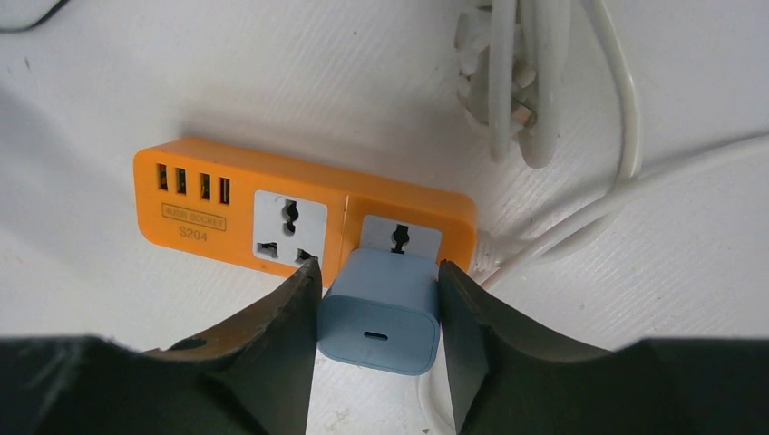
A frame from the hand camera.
[request] Going by the image alone, is the light blue charger plug seen at (377,312) on the right or the left of the orange rectangular plastic power strip seen at (199,176)?
[reply] Right
[request] Is the light blue charger plug seen at (377,312) too wide to grasp if the fingers open to 0.8 inches? Yes or no?
[reply] Yes
[request] with the light blue charger plug seen at (377,312) as reference, is the orange rectangular plastic power strip seen at (199,176) up or down in the image
[reply] Up
